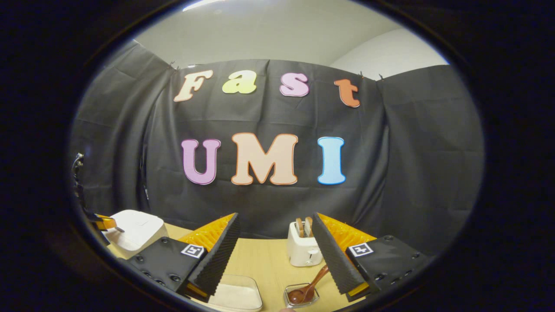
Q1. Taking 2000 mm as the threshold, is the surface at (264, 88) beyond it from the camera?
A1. No

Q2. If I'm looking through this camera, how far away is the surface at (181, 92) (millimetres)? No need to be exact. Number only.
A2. 769

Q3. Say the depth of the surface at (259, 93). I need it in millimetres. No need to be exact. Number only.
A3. 808

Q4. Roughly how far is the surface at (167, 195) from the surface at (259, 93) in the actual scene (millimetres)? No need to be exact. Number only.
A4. 983

